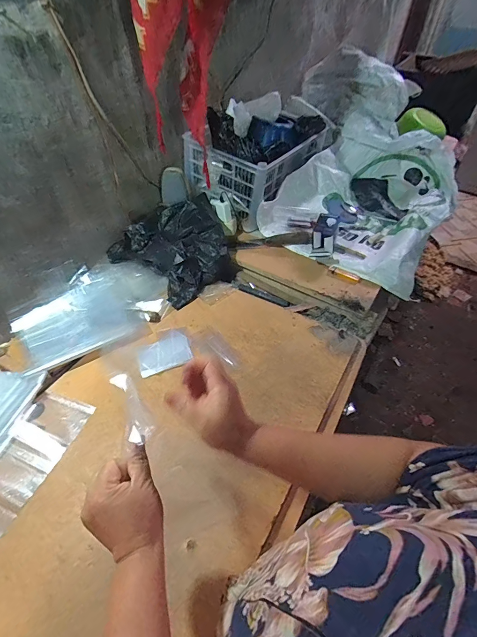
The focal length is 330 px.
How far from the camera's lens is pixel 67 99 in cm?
64.7

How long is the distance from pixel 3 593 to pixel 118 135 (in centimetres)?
86.4

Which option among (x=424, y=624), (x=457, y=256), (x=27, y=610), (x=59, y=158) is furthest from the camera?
(x=457, y=256)

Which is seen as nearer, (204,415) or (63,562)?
(204,415)

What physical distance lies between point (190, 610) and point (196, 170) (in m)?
0.99

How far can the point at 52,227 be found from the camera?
2.434ft

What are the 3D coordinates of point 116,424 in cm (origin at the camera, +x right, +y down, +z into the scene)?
(-23.1, 20.2, 62.3)

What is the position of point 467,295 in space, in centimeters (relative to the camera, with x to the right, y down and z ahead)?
(134.6, -13.4, 192.9)

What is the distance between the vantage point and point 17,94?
1.892 feet

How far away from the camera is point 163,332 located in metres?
0.78

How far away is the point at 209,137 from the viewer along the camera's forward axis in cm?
89.6

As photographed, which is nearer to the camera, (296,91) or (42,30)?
(42,30)

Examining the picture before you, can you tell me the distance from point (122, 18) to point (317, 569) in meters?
0.95

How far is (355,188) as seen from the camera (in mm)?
1114

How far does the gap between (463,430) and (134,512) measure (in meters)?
1.52

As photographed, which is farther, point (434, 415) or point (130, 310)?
point (434, 415)

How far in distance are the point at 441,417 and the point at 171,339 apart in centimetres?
130.7

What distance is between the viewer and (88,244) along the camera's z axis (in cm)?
84.4

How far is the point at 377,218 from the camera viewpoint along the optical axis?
1038mm

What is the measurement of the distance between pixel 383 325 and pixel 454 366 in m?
0.39

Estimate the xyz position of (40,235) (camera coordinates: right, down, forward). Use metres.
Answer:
(-0.439, -0.184, 0.727)

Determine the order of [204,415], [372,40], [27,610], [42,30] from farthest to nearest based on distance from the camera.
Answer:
[372,40], [42,30], [27,610], [204,415]

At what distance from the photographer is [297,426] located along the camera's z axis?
0.61 metres
